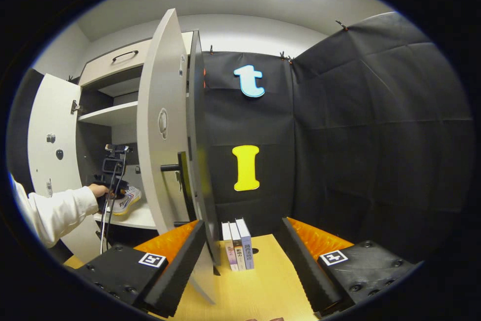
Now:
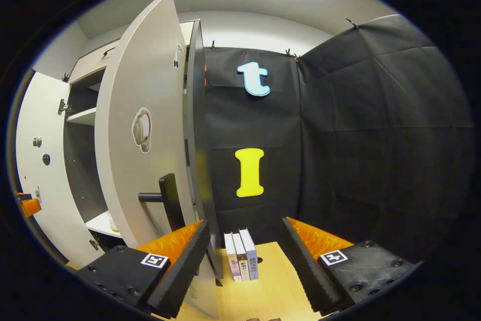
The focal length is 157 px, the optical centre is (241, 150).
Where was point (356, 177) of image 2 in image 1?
[345, 171]
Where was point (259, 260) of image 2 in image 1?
[255, 250]
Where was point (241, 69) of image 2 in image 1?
[238, 72]
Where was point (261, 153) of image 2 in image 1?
[256, 149]
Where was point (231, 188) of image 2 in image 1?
[228, 182]
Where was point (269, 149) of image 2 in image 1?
[264, 146]
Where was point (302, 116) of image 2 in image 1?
[295, 115]
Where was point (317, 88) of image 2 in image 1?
[309, 88]
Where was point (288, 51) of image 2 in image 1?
[282, 54]
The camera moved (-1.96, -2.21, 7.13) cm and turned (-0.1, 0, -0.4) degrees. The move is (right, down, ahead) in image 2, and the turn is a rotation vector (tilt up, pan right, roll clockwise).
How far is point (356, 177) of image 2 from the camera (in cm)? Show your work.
Match in image 1: (345, 171)
Lens distortion: too large to triangulate
Depth by eye ≈ 59.5 cm
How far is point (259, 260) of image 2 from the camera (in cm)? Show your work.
Match in image 1: (255, 250)
Lens distortion: too large to triangulate
Depth by eye ≈ 61.8 cm
